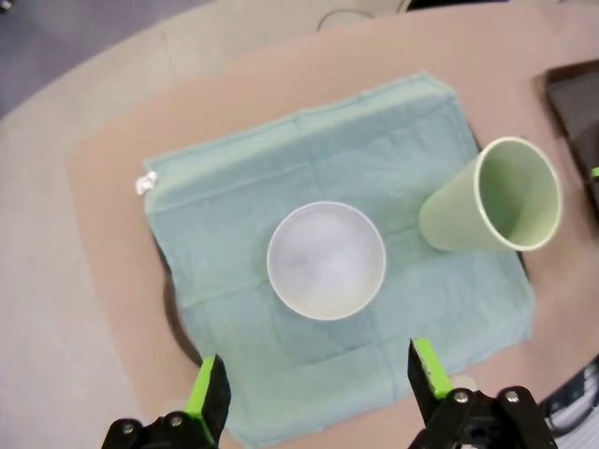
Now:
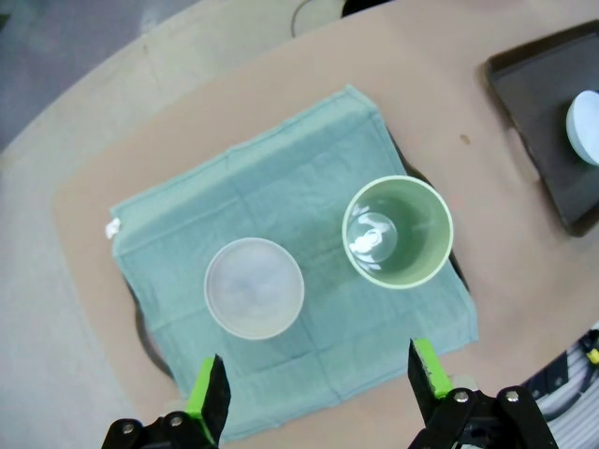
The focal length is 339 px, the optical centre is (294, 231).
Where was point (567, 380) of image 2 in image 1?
[583, 393]
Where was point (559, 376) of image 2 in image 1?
[575, 389]
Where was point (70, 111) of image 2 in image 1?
[80, 91]
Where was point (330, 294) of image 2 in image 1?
[401, 281]
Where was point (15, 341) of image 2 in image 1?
out of view
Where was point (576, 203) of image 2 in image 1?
out of view
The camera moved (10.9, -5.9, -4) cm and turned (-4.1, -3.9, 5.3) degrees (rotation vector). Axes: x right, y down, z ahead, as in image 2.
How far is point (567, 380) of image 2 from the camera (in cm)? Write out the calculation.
Match in image 1: (583, 393)
Lens distortion: too large to triangulate
Estimated depth ≈ 48.3 cm
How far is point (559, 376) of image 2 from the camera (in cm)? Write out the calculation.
Match in image 1: (575, 389)
Lens distortion: too large to triangulate
Estimated depth ≈ 48.0 cm
